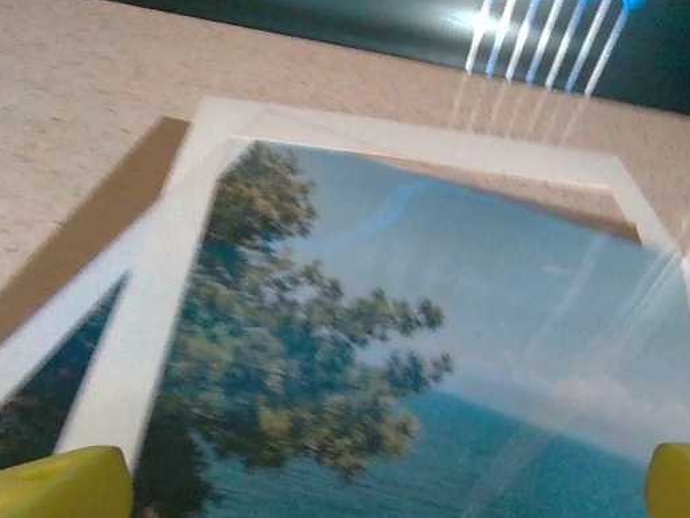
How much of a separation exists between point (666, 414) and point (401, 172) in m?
0.194

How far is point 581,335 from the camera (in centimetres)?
24.6

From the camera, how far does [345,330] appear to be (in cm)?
22.9

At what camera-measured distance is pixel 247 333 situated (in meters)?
0.222

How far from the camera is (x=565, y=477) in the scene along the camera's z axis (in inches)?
7.52

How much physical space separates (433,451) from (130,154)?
0.230 m

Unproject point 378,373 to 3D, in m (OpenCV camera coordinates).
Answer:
(0.014, 0.047, 0.215)

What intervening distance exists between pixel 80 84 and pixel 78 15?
0.374 feet

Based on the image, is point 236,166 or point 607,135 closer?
point 236,166

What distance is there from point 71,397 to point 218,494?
66 mm

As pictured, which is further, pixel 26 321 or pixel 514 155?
pixel 514 155

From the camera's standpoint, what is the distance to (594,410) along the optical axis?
8.46 inches

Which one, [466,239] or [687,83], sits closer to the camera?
[466,239]

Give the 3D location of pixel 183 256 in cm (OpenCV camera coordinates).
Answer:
(-7.5, -0.1, 24.9)

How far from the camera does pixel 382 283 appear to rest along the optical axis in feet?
0.832

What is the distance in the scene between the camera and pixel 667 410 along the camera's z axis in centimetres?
22.0

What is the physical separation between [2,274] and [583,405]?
0.255 m

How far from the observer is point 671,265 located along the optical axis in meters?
0.297

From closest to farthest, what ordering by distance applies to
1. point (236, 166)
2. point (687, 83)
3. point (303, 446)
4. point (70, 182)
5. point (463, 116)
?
point (303, 446) < point (70, 182) < point (236, 166) < point (463, 116) < point (687, 83)

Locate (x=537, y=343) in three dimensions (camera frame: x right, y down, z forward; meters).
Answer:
(0.090, 0.040, 0.238)

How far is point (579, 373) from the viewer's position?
22.9 centimetres

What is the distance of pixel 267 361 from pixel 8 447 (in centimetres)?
9.0

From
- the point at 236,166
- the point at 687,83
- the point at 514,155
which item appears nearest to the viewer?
the point at 236,166
